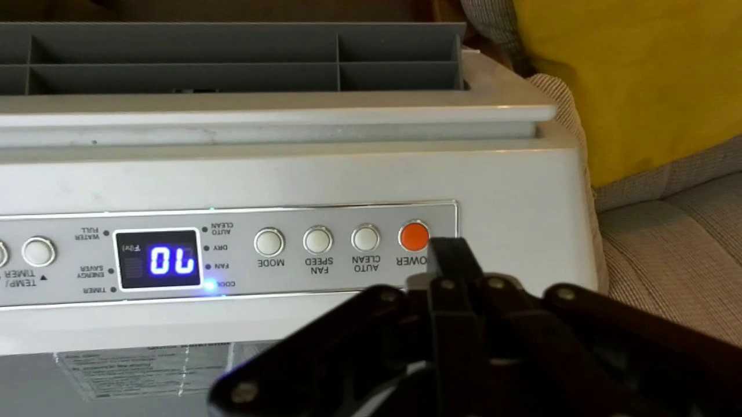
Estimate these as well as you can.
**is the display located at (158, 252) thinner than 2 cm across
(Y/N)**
N.

